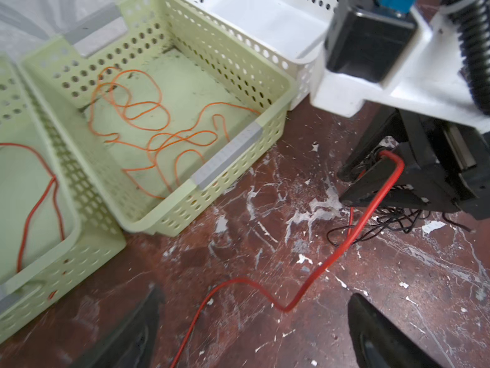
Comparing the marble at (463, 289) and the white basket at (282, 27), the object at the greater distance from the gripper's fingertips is the white basket.
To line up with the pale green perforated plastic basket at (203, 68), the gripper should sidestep left.
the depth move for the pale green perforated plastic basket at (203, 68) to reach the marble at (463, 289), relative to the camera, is closer
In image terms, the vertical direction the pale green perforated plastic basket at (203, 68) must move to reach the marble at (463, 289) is down.
